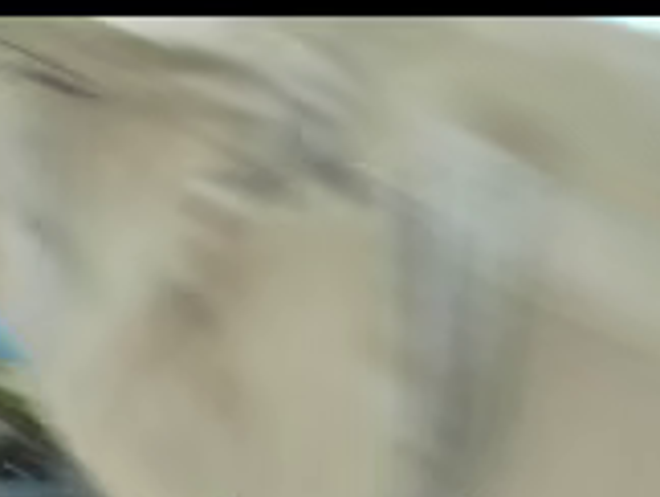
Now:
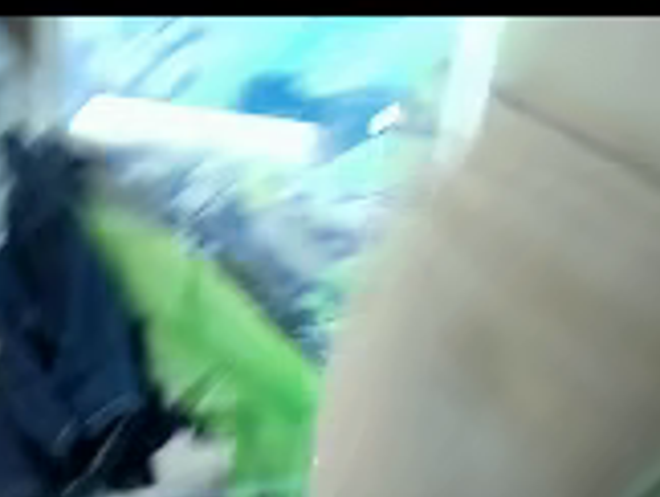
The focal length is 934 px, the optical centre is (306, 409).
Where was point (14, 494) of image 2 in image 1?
out of view
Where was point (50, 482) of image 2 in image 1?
out of view
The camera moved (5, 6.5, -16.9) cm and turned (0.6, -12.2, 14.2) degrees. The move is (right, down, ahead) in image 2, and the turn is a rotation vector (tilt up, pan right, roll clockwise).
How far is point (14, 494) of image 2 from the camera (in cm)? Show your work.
Match in image 1: out of view, so can't triangulate
Estimated depth ≈ 98.8 cm
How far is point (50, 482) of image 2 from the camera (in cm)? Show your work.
Match in image 1: out of view, so can't triangulate
Estimated depth ≈ 98.3 cm
